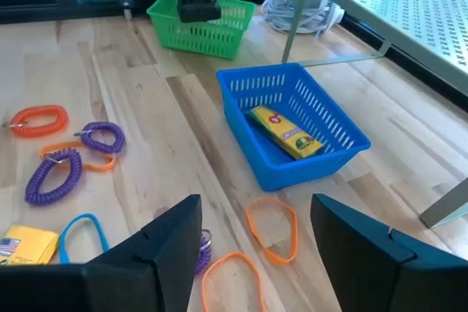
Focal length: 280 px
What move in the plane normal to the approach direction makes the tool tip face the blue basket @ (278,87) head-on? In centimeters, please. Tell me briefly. 4.5cm to the right and 1.0cm up in the gripper's frame.
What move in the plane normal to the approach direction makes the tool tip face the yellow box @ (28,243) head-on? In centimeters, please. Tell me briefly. 17.2cm to the left and 8.4cm down in the gripper's frame.
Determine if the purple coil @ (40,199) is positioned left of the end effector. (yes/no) yes
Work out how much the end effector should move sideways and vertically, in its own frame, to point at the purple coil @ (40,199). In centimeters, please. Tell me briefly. It's 18.5cm to the left and 6.8cm down.
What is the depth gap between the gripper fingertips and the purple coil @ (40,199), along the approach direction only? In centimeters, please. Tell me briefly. Roughly 12.2cm.
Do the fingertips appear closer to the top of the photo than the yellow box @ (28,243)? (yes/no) Yes.
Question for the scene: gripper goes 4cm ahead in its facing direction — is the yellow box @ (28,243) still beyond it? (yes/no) yes
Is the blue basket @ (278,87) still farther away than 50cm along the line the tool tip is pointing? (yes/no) no
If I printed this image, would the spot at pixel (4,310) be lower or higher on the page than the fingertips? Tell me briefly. In the image, the spot at pixel (4,310) appears lower than the fingertips.
